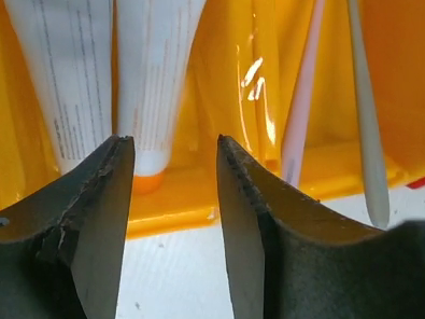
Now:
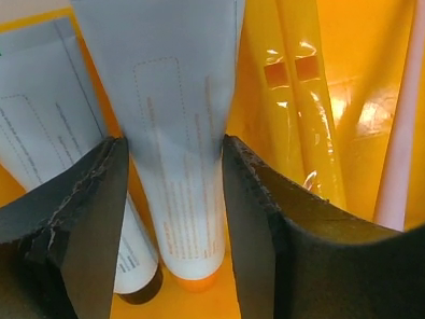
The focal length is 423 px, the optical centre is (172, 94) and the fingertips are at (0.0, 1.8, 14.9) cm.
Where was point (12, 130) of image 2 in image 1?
out of view
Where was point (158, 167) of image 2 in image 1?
[145, 48]
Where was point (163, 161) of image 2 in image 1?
[149, 42]
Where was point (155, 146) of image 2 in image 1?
[147, 27]
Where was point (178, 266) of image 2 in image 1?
[137, 159]
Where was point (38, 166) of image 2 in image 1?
[52, 32]
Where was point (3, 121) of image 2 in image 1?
out of view
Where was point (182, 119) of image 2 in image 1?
[170, 8]
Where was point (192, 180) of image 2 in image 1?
[167, 65]
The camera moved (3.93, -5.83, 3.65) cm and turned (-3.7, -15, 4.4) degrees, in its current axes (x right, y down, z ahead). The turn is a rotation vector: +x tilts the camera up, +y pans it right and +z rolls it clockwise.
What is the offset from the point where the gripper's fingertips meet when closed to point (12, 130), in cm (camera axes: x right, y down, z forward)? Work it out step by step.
In image 1: out of view, so can't triangulate
Depth ≈ 13.3 cm
Right of the camera = (x - centre x) × depth / focal length = (12 - 172) × 13.3 / 423 = -5.0 cm
Down from the camera = (y - centre y) × depth / focal length = (130 - 94) × 13.3 / 423 = 1.1 cm
From the fingertips = (right, down, depth) - fingertips = (-5.0, 1.1, 13.3) - (0.0, 1.8, 14.9) = (-5.0, -0.7, -1.6) cm
Would the fingertips close on that exact spot? no
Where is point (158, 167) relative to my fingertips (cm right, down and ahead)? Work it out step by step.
In image 1: (145, 48)
Lens distortion: small
Corrected for the turn = (145, 48) rotated by (3.7, 15, -4.4) degrees = (252, 17)
Shift in y = 17 - 167 = -150 px
Pixels from centre = 17 - 94 = -77 px
Depth = (focal length × move down - pixels from centre × move ahead) / shift = (423 × (-5.83) - (-77) × 3.65) / (-150) = (-2466.09 - (-281.05)) / (-150) = -2185.04 / (-150) = 14.6 cm
Right of the camera = (x - centre x) × depth / focal length = (158 - 172) × 14.6 / 423 = -0.5 cm
Down from the camera = (y - centre y) × depth / focal length = (167 - 94) × 14.6 / 423 = 2.5 cm
From the fingertips = (right, down, depth) - fingertips = (-0.5, 2.5, 14.6) - (0.0, 1.8, 14.9) = (-0.5, 0.7, -0.3) cm
Would the fingertips close on that exact spot? yes
